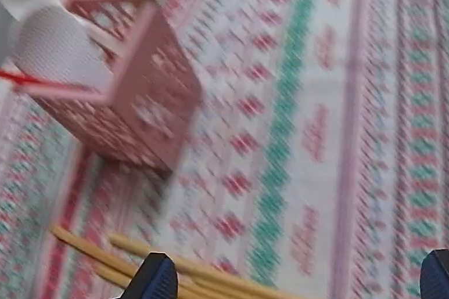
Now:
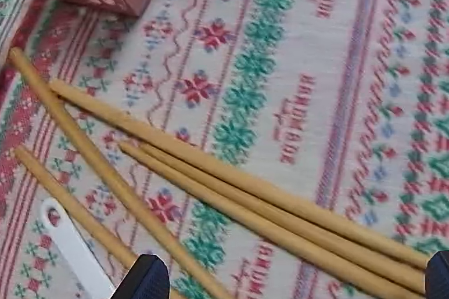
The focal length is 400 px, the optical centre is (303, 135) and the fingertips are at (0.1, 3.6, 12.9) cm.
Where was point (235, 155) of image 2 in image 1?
[267, 274]
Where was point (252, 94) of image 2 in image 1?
[272, 226]
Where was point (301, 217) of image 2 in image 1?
out of view
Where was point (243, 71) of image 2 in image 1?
[262, 210]
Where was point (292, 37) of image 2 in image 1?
[295, 179]
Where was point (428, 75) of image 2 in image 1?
[399, 194]
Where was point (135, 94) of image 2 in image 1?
[183, 235]
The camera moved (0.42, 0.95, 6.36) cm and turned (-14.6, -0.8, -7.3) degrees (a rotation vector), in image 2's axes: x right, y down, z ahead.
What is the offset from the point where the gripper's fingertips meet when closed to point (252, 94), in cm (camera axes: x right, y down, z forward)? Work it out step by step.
In image 1: (272, 226)
Lens distortion: too large to triangulate
Depth ≈ 16.7 cm
Right of the camera = (x - centre x) * depth / focal length = (252 - 303) * 16.7 / 400 = -2.1 cm
Down from the camera = (y - centre y) * depth / focal length = (94 - 135) * 16.7 / 400 = -1.7 cm
Offset = (right, down, depth) - fingertips = (-2.1, -1.7, 16.7) - (0.1, 3.6, 12.9) = (-2.2, -5.3, 3.8) cm
Between the fingers? no
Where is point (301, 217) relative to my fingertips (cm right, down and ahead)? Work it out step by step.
In image 1: out of view, so can't triangulate
Depth ≈ 14.9 cm
Right of the camera = (x - centre x) * depth / focal length = (301 - 303) * 14.9 / 400 = -0.1 cm
Down from the camera = (y - centre y) * depth / focal length = (217 - 135) * 14.9 / 400 = 3.1 cm
Offset = (right, down, depth) - fingertips = (-0.1, 3.1, 14.9) - (0.1, 3.6, 12.9) = (-0.2, -0.5, 2.0) cm
Between the fingers? no
